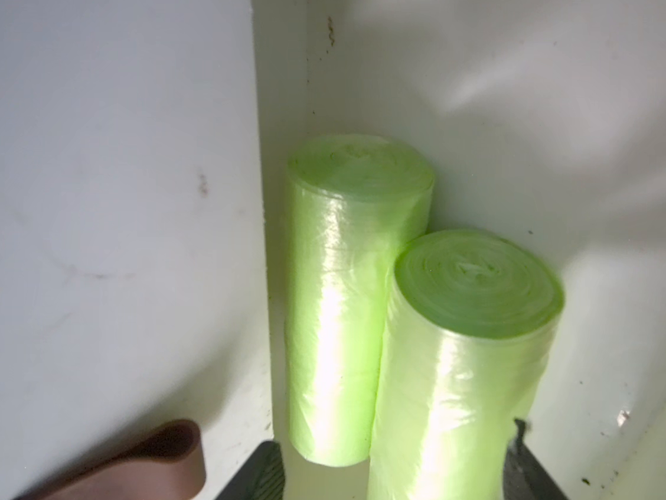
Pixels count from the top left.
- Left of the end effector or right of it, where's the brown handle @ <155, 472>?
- I'd say left.
